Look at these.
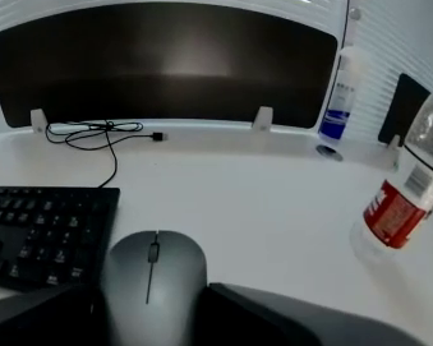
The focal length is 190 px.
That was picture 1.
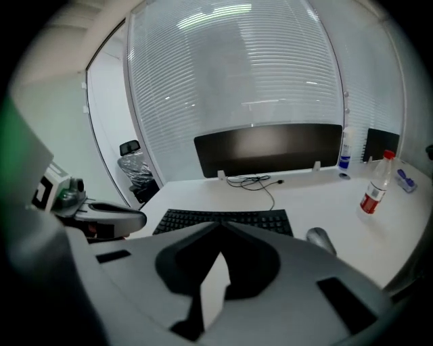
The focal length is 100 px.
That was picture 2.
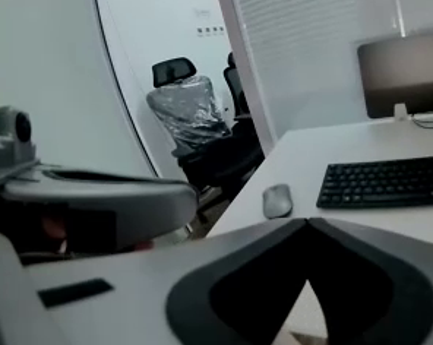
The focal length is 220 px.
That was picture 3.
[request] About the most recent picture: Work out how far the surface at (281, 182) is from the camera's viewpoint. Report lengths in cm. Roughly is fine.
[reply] Approximately 52 centimeters.
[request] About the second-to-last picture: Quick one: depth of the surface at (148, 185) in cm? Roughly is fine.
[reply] Approximately 137 centimeters.
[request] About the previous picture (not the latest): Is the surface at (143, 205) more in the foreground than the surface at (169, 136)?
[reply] No.
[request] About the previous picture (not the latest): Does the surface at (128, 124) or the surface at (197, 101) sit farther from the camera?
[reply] The surface at (128, 124).
